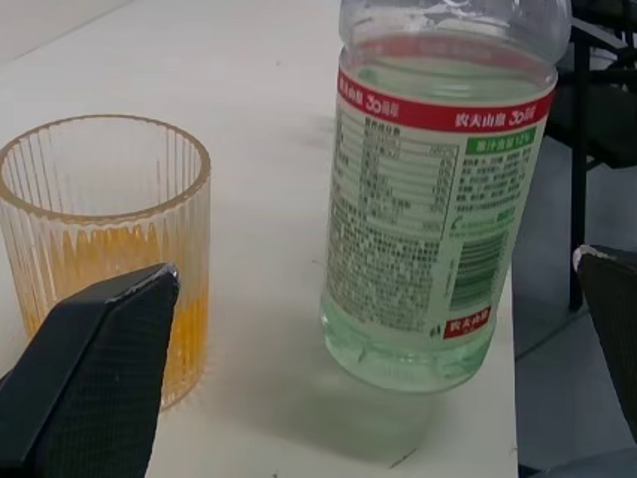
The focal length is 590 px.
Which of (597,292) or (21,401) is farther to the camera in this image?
(597,292)

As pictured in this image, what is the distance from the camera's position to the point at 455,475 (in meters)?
0.219

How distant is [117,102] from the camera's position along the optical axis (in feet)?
1.398

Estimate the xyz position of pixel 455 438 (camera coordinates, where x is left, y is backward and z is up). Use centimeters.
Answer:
(-5.3, -23.2, -7.8)

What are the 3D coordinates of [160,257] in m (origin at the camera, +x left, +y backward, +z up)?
(0.049, -0.182, -0.006)

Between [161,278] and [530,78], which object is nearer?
[161,278]

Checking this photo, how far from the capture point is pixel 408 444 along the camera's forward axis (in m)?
0.228

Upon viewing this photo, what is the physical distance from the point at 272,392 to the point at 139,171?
10.2cm

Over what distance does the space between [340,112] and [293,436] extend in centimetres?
12.5

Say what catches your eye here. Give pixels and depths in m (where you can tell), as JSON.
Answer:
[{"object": "glass", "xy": [108, 244]}, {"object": "bottle", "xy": [440, 177], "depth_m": 0.163}]

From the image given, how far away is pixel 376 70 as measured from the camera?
158mm

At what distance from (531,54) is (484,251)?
5.9 centimetres

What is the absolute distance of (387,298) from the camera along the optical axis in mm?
188

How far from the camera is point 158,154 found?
219mm

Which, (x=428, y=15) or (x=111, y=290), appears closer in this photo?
(x=111, y=290)

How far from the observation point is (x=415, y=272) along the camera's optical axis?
0.180m

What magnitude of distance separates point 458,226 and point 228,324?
13.3 cm

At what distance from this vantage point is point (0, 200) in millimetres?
171
